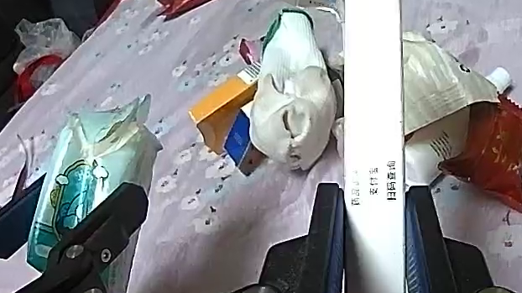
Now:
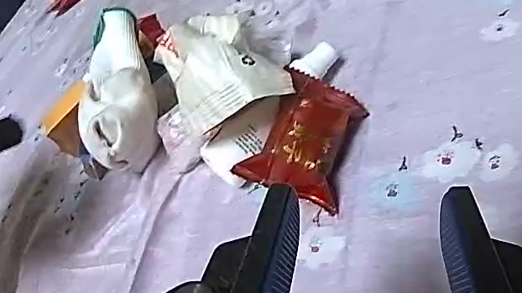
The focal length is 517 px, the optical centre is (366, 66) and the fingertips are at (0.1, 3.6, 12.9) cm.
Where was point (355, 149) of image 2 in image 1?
out of view
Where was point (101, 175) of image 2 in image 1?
[250, 170]
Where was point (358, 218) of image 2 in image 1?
out of view
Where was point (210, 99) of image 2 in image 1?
[429, 98]
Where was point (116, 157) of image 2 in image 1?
[294, 150]
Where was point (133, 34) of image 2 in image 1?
[313, 38]
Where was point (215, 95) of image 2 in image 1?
[434, 95]
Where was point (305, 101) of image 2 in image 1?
[504, 112]
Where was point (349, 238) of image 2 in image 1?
out of view
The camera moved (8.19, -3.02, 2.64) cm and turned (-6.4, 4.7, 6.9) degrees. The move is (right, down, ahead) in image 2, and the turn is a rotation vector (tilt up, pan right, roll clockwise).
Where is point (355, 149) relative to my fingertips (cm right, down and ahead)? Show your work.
Match in image 1: out of view, so can't triangulate
Depth ≈ 25.9 cm
Right of the camera = (x - centre x) * depth / focal length = (355 - 366) * 25.9 / 517 = -0.6 cm
Down from the camera = (y - centre y) * depth / focal length = (149 - 66) * 25.9 / 517 = 4.2 cm
From the fingertips = (right, down, depth) - fingertips = (-0.6, 4.2, 25.9) - (0.1, 3.6, 12.9) = (-0.7, 0.6, 13.0) cm
Between the fingers? no
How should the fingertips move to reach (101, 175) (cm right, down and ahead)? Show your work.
Match in image 1: (250, 170)
Lens distortion: too large to triangulate
Depth ≈ 32.1 cm
Right of the camera ≈ -18.5 cm
Down from the camera ≈ 7.6 cm
From the fingertips = (right, down, depth) - fingertips = (-18.5, 7.6, 32.1) - (0.1, 3.6, 12.9) = (-18.6, 4.0, 19.2) cm
Between the fingers? no
